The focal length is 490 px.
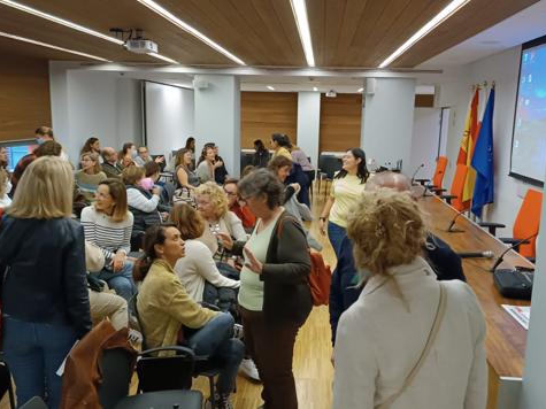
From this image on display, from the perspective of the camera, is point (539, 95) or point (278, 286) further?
point (539, 95)

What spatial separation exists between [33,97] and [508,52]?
25.4 feet

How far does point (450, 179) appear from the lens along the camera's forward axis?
8.94m

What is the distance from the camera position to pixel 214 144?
883cm

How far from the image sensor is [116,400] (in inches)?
91.1

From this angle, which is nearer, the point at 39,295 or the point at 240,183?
the point at 39,295

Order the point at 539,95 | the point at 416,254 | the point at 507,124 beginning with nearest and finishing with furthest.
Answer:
the point at 416,254
the point at 539,95
the point at 507,124

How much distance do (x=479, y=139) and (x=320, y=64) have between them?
3.08 m

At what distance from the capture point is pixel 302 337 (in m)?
4.31

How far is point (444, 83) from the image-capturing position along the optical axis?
8959 mm

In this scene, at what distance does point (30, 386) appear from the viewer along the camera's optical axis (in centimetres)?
235

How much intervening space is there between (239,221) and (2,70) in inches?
234

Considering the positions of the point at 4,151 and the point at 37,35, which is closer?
the point at 37,35

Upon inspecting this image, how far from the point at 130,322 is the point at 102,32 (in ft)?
12.3

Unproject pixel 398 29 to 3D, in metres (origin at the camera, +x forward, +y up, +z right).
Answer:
(4.84, 1.73, 1.24)

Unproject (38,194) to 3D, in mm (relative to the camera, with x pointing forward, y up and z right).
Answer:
(2182, 43, -1020)

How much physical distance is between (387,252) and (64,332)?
5.39ft

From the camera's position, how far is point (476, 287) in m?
2.89

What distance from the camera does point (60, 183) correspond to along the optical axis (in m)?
2.24

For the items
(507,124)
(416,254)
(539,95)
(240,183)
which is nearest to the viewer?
(416,254)

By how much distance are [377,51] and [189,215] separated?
429 cm

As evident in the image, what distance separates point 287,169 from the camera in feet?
16.9

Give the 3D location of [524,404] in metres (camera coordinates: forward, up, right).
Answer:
(1.76, -0.73, 0.91)
